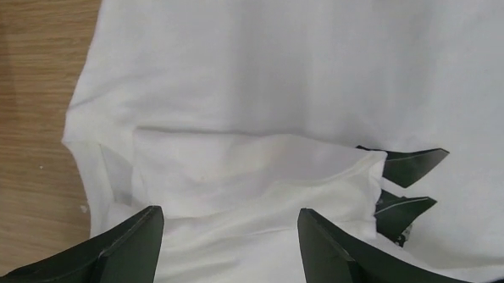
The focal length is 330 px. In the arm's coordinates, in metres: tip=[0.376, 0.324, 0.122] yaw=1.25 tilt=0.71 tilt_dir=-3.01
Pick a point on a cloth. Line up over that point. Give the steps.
Cloth: at (226, 83)
Where the gripper would land: (279, 166)
Error right in the image ≈ -0.041 m
Error up in the image ≈ 0.059 m
Image right, in the arm's axes = (cos(yaw), sin(yaw)) = (cos(1.25), sin(1.25)) = (0.315, 0.949)
Image up, in the arm's axes = (-sin(yaw), cos(yaw)) = (-0.949, 0.315)
Move = error right · image right + error up · image up = -0.041 · (0.315, 0.949) + 0.059 · (-0.949, 0.315) = (-0.069, -0.020) m
New position = tip + move = (0.376, 0.324) + (-0.069, -0.020) = (0.307, 0.304) m
Distance to move = √((-0.069)² + (-0.020)²) = 0.072 m
Lined up to begin with (within 0.02 m)? 0.072 ≥ 0.02, so no
